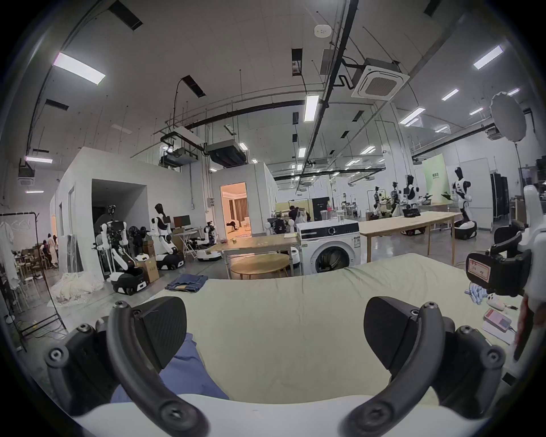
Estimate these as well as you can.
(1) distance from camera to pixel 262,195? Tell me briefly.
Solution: About 6.46 m from the camera.
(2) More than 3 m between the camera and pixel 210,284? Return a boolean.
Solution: False
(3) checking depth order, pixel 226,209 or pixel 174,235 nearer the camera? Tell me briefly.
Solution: The nearer one is pixel 174,235.
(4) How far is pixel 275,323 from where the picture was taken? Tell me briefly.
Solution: Looks like 0.59 m.
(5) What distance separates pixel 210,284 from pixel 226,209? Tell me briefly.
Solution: Straight line: 6.05 m.
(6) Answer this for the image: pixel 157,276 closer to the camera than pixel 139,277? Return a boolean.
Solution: False
